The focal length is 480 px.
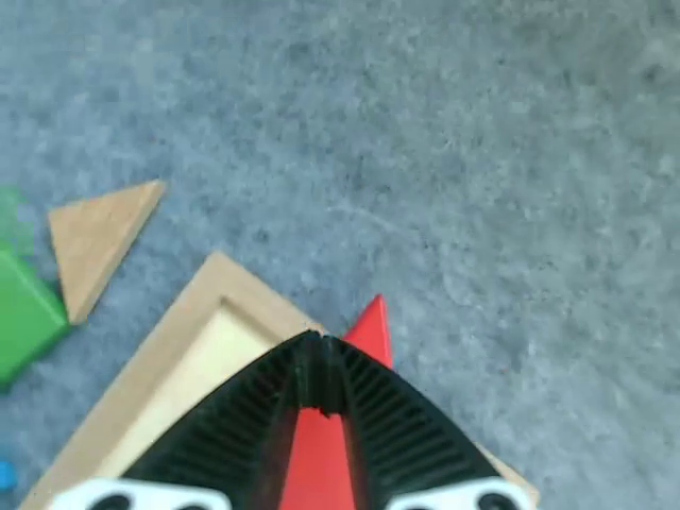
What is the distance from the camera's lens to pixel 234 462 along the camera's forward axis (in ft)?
0.268

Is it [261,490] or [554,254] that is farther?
[554,254]

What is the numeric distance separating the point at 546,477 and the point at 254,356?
3.86 inches

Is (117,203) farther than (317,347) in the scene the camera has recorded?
Yes

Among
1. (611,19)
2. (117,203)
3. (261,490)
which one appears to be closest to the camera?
(261,490)

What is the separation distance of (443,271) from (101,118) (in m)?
0.120

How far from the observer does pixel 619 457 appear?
5.93 inches

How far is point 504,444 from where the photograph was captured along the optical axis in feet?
0.491

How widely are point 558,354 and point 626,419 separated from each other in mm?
29

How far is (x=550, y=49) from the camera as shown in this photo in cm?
16.3

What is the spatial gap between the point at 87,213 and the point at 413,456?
11.7 centimetres

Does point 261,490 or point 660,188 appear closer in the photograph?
point 261,490

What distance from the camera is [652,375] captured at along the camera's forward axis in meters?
0.154

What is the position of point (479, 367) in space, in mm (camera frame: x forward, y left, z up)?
(152, -40, -35)

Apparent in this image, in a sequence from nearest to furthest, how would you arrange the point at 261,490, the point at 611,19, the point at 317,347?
the point at 261,490 < the point at 317,347 < the point at 611,19

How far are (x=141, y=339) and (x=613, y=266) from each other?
0.152 m

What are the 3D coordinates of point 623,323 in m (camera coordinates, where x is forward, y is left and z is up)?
(0.155, -0.087, -0.022)

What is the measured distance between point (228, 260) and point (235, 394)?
55 mm

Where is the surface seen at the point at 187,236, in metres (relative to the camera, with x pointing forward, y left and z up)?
(0.152, 0.052, 0.006)

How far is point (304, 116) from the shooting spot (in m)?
0.157

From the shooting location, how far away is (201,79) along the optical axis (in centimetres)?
15.6

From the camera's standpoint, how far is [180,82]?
15.6 centimetres

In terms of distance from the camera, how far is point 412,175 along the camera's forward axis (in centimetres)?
15.7
